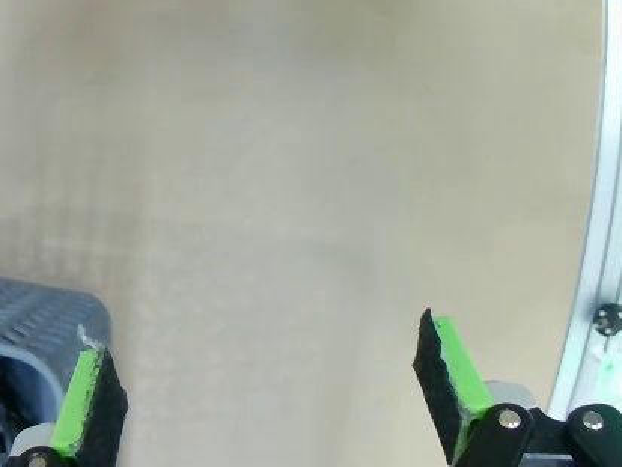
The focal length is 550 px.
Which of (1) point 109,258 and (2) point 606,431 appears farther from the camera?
(1) point 109,258

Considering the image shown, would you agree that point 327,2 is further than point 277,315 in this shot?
No

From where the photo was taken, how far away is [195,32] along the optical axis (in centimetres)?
30.5

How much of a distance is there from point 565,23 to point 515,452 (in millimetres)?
337

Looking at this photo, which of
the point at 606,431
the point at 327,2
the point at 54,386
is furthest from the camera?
the point at 327,2

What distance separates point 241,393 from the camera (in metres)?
0.343

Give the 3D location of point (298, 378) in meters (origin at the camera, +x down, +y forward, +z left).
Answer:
(0.094, 0.346, 0.007)

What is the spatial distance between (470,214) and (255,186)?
0.454 ft

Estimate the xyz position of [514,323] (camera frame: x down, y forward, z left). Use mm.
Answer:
(63, 359, -141)

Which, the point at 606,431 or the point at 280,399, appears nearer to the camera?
the point at 606,431

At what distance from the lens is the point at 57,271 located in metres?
0.317

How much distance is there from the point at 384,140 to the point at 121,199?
0.538 feet

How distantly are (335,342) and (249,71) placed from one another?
0.579ft

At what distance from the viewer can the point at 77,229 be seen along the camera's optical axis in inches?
12.40

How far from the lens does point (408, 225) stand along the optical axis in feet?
1.112

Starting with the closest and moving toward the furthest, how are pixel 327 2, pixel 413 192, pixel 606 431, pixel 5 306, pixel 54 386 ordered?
pixel 606 431 < pixel 54 386 < pixel 5 306 < pixel 327 2 < pixel 413 192

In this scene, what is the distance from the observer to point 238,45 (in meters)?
0.310

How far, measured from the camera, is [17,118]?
29.9 centimetres

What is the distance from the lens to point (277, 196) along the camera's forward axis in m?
0.326

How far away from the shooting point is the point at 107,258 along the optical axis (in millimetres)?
320

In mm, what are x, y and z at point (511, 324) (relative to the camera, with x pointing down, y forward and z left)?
(63, 359, -139)

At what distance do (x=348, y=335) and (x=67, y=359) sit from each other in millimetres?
180

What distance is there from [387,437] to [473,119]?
0.725 feet
